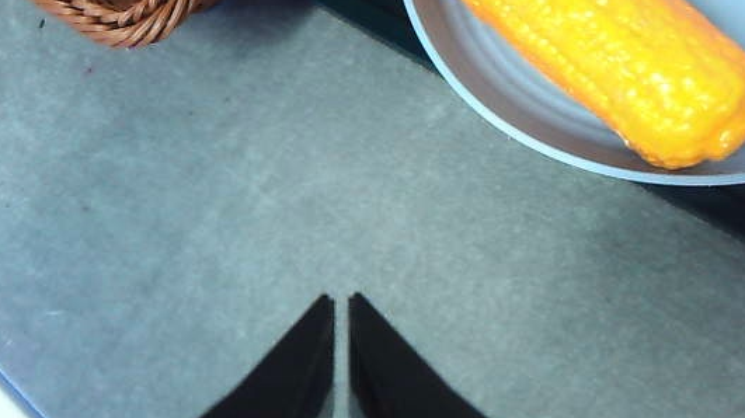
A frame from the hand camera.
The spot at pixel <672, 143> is 4.2 cm above the table.
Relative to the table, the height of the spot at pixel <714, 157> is 3.5 cm.
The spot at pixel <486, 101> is 2.2 cm above the table.
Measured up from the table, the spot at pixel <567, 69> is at 3.8 cm.
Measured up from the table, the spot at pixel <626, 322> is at 0.0 cm.
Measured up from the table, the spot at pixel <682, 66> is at 4.7 cm.
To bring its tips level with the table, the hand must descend 13.0 cm.
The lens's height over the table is 25.0 cm.
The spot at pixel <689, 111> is 4.6 cm above the table.
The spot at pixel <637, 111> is 4.3 cm above the table.
